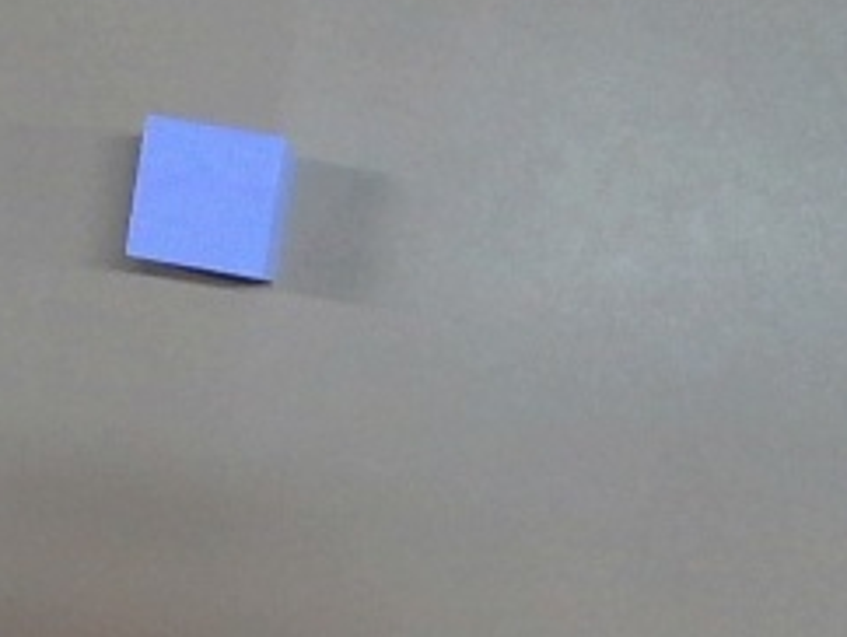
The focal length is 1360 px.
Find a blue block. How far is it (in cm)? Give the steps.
Pixel: (208, 183)
Opposite edges: (137, 185), (285, 211)
Span in pixels = √((285 - 137)² + (211 - 185)²) = 150 px
Real span ≈ 6.3 cm
Depth = focal length × real span / span in pixels = 1360 × 6.3 / 150 = 57.1 cm
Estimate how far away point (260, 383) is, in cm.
63.3
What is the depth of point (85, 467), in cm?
64.2
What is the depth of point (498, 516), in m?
0.636
